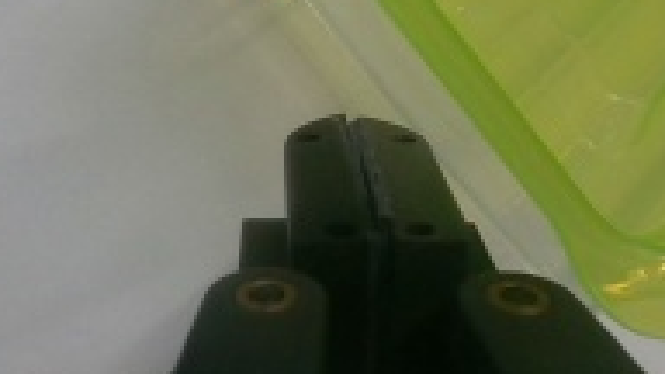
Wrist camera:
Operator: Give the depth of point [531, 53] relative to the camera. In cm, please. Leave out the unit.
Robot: 16.6
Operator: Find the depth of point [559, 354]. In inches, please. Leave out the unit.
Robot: 2.7
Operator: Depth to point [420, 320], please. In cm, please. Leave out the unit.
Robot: 8.6
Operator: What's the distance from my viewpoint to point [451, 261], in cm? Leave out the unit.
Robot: 8.5
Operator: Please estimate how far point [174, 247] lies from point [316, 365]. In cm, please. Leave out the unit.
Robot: 6.8
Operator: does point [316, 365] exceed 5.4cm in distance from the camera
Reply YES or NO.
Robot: YES.
